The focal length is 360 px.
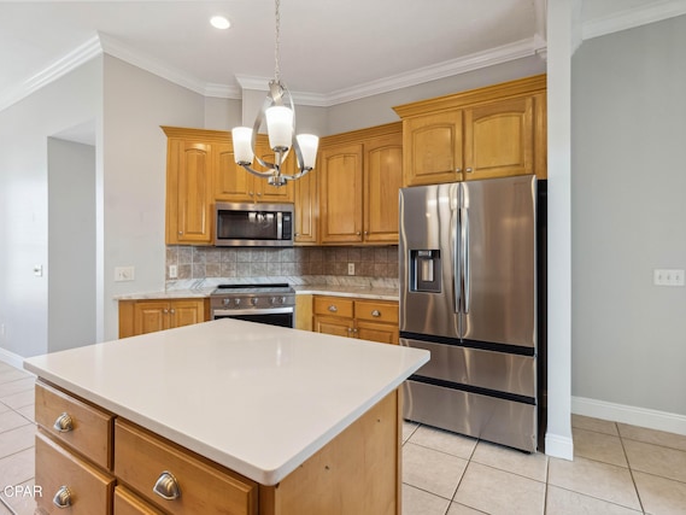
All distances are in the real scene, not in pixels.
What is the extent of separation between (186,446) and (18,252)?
14.2 feet

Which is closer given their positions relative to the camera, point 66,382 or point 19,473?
point 66,382

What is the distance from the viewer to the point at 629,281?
258cm

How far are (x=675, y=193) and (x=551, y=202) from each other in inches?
40.0

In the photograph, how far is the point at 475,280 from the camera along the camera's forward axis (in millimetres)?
2323

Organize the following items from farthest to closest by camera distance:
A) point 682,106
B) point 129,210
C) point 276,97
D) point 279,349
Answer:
point 129,210 → point 682,106 → point 276,97 → point 279,349

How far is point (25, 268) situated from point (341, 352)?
4.00 meters

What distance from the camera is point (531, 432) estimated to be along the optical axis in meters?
2.19

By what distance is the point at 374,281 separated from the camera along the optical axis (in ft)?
12.0

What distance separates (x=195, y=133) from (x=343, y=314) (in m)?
2.16

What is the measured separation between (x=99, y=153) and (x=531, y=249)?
331 centimetres

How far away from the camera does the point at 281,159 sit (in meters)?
1.61

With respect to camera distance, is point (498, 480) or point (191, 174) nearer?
point (498, 480)

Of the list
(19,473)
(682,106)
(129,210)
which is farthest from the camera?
(129,210)

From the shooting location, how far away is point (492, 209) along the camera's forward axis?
89.3 inches

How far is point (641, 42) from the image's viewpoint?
2.53 meters

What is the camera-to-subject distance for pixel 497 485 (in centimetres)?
192

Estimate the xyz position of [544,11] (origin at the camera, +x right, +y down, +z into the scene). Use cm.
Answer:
(135, -165, 242)

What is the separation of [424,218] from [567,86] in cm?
113

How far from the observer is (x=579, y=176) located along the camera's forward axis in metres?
2.72

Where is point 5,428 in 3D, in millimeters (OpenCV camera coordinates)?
(-2366, 1199, 2503)

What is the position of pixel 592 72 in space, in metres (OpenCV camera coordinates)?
(1.86, -1.37, 2.68)

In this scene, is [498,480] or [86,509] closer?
[86,509]
